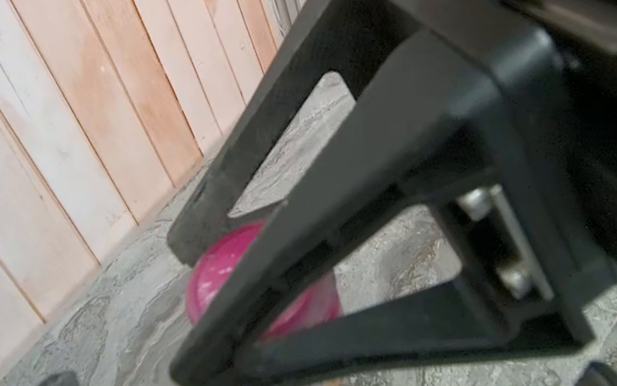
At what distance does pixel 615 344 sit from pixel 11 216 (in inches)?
20.92

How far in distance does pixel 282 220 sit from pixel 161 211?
55.7 cm

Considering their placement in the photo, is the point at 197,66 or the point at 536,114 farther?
the point at 197,66

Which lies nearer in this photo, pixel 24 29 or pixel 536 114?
pixel 536 114

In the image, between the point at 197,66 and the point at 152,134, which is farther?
the point at 197,66

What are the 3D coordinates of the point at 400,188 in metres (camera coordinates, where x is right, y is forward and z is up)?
(0.016, 0.087, 0.001)

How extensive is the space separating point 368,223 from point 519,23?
0.041m

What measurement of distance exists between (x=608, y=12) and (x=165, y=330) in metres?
0.477

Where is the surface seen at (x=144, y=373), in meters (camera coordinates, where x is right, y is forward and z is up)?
(-0.137, 0.463, -0.138)

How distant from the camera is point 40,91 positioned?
1.699 ft

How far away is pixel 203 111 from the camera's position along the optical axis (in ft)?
2.307

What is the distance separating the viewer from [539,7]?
7.5 centimetres

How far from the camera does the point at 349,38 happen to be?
0.121 meters

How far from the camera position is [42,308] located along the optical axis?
556mm

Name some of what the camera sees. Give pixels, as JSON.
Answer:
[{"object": "paint jar", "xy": [305, 314]}]

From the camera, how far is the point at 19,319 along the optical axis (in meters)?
0.540

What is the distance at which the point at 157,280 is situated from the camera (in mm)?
541

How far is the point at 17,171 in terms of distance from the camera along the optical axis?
20.27 inches
